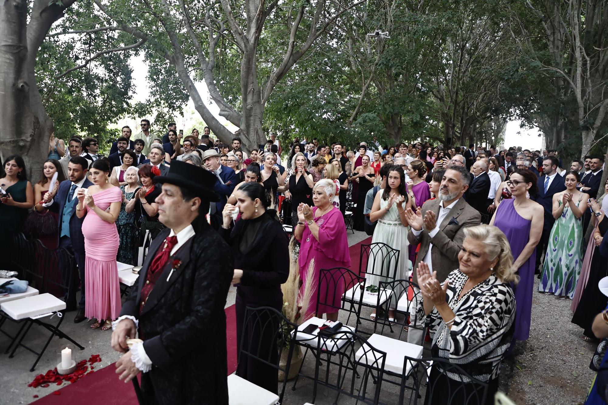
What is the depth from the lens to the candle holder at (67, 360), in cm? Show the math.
Edges: (66, 347), (66, 374)
True span across the view: about 27.1 cm
Span in pixels = 374 - 347 = 27 px
Focal length: about 430 px
Distance from the camera = focal length * true span / span in pixels = 430 * 27.1 / 27 = 431.6 cm
